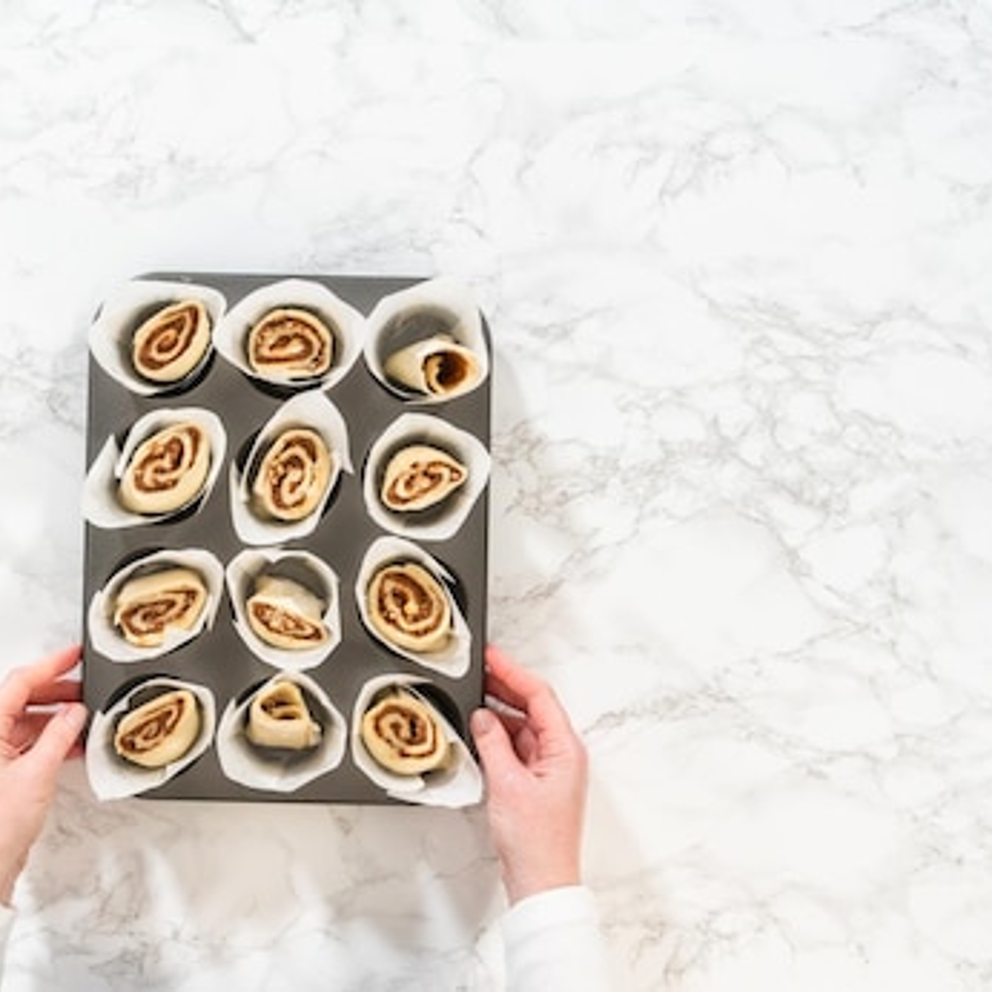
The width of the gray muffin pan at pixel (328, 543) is 1 foot.
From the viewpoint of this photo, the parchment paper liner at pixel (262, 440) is 4 feet away.
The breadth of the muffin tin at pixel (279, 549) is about 1 foot.
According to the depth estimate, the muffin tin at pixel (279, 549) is 4 feet from the camera.
